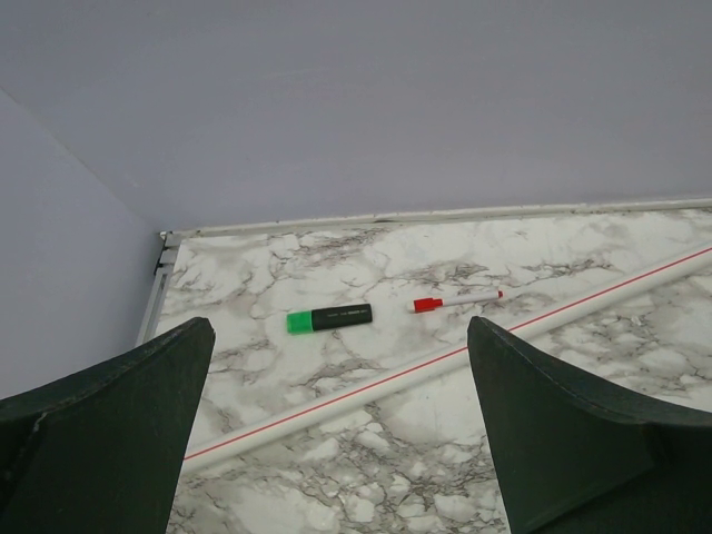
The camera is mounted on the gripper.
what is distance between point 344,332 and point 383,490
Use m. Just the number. 0.180
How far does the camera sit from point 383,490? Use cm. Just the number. 44.2
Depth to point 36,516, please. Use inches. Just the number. 2.8
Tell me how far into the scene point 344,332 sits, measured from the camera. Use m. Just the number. 0.532
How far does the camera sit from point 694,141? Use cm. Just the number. 47.0
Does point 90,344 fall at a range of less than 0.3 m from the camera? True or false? false
